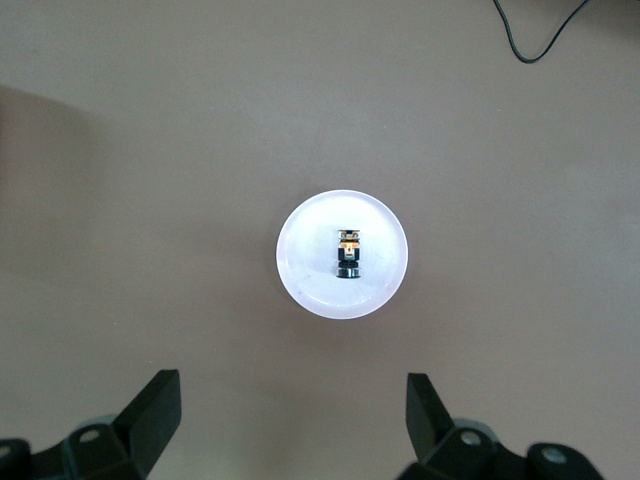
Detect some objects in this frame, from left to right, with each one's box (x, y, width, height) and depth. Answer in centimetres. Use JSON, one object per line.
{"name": "white round plate", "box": [276, 190, 132, 129], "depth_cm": 56.1}
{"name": "small black orange motor", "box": [337, 230, 23, 48], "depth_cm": 52.4}

